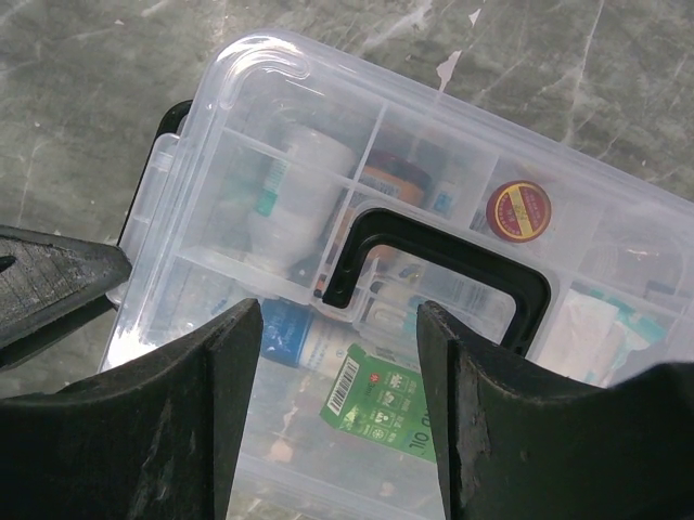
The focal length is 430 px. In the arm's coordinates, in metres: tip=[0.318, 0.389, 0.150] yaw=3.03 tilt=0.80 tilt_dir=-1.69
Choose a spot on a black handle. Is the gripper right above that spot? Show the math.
Black handle: at (380, 226)
Spot straight below the gripper: (346, 302)
Offset right in the picture ≈ 0.012 m
Offset up in the picture ≈ 0.027 m
Picture right, in the arm's axes = (cos(yaw), sin(yaw)) = (cos(3.03), sin(3.03)) = (-0.994, 0.111)
Picture up, in the arm's axes = (-sin(yaw), cos(yaw)) = (-0.111, -0.994)
Move = offset right × picture right + offset up × picture up = 0.012 × (-0.994, 0.111) + 0.027 × (-0.111, -0.994) = (-0.015, -0.026) m
New position = tip + move = (0.318, 0.389) + (-0.015, -0.026) = (0.303, 0.363) m
Distance to move = √((-0.015)² + (-0.026)²) = 0.030 m
Lined up (within 0.02 m)? 0.030 ≥ 0.02, so no
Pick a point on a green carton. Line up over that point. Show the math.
Green carton: at (376, 401)
Spot straight below the gripper: (346, 302)
Offset right in the picture ≈ 0.012 m
Offset up in the picture ≈ -0.041 m
Picture right, in the arm's axes = (cos(yaw), sin(yaw)) = (cos(3.03), sin(3.03)) = (-0.994, 0.111)
Picture up, in the arm's axes = (-sin(yaw), cos(yaw)) = (-0.111, -0.994)
Move = offset right × picture right + offset up × picture up = 0.012 × (-0.994, 0.111) + (-0.041) × (-0.111, -0.994) = (-0.007, 0.042) m
New position = tip + move = (0.318, 0.389) + (-0.007, 0.042) = (0.311, 0.431) m
Distance to move = √((-0.007)² + 0.042²) = 0.043 m
Lined up already (within 0.02 m)? 0.043 ≥ 0.02, so no
